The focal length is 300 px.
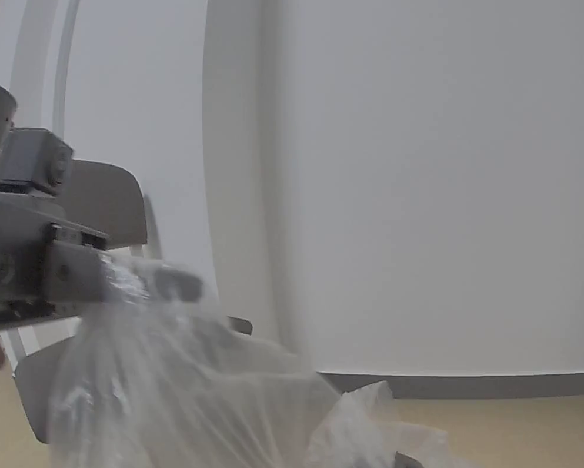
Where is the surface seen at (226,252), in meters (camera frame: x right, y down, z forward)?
(-0.165, 0.042, 0.781)

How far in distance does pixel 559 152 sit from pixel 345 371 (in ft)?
3.13

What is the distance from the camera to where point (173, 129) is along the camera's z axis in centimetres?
74.7

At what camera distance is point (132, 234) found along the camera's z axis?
750 millimetres

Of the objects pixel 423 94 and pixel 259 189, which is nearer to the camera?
pixel 423 94

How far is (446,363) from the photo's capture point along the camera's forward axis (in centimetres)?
79.9

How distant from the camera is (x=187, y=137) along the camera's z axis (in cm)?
73.3

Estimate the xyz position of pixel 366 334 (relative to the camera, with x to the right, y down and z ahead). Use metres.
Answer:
(0.226, 0.313, 0.895)

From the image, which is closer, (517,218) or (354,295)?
(517,218)

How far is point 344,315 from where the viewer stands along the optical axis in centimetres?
91.6

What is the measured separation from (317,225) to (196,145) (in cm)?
40.1

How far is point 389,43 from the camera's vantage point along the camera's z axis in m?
0.79

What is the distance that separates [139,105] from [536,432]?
1406 mm

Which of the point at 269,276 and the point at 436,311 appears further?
the point at 269,276

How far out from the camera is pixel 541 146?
65.1 cm

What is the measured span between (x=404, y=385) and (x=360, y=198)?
619 mm

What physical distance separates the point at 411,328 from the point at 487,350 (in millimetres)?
259

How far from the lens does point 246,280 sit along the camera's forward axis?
0.85 m

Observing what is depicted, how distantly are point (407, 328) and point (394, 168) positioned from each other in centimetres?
47.9

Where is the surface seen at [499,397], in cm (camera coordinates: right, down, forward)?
(66.1, 52.1, 72.7)

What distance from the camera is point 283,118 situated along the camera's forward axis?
36.70 inches
